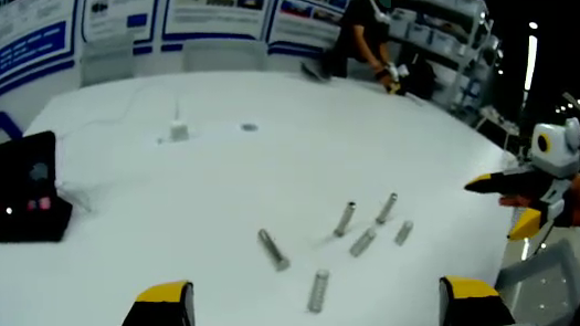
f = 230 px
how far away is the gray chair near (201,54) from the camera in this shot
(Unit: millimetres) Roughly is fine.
around 847mm
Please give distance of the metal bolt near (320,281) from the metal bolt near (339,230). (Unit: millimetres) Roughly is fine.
around 86mm
